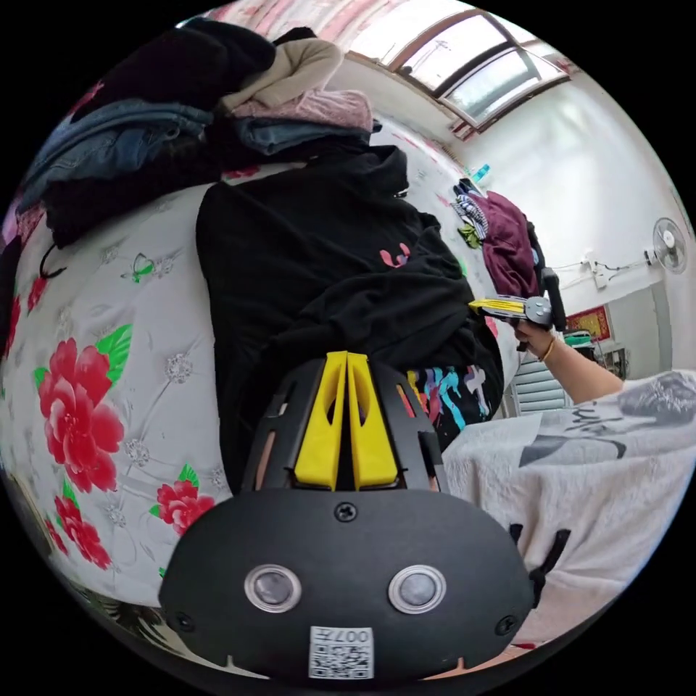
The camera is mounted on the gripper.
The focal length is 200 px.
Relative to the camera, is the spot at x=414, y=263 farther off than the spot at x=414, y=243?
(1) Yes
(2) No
(2)
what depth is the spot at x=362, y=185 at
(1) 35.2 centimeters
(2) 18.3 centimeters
(1)
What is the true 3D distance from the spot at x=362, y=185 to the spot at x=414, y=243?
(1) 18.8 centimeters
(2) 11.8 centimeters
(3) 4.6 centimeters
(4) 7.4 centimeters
(1)
